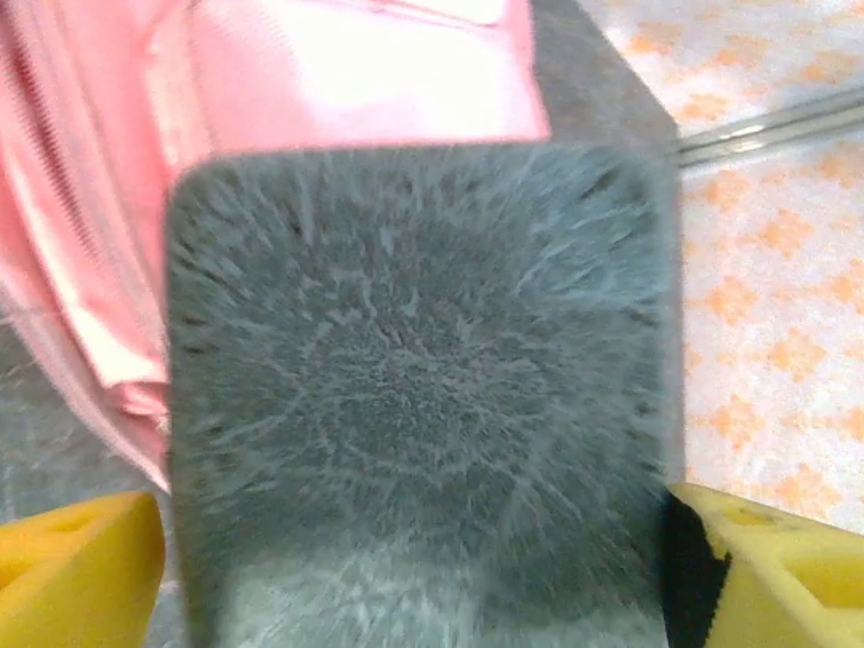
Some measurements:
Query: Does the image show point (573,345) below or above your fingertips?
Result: above
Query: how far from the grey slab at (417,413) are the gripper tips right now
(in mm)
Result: about 22 millimeters
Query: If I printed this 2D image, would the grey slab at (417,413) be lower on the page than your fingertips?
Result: no
